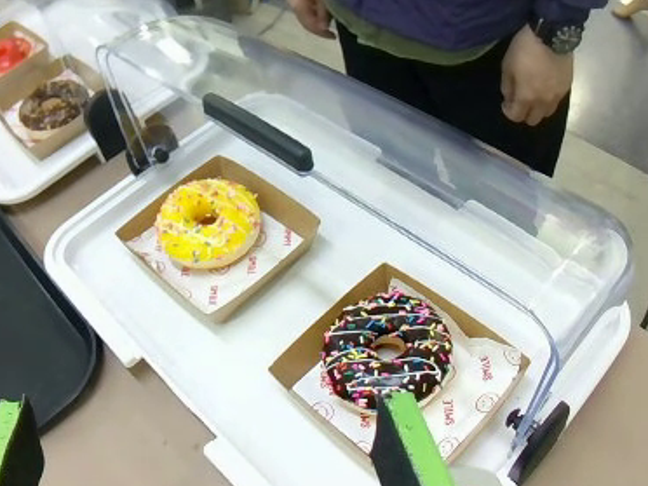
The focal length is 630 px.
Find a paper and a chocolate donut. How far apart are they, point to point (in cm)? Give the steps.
Paper: at (208, 290), depth: about 53.1 cm
Chocolate donut: at (394, 319), depth: about 43.9 cm
Difference in the image plane: about 13.9 cm
Depth difference = 53.1 - 43.9 = 9.2 cm
Total distance = sqrt(difference in the image plane^2 + depth difference^2) = sqrt(13.9^2 + 9.2^2) = 16.7 cm
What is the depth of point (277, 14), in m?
2.594
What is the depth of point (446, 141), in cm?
38.1
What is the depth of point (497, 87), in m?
0.810
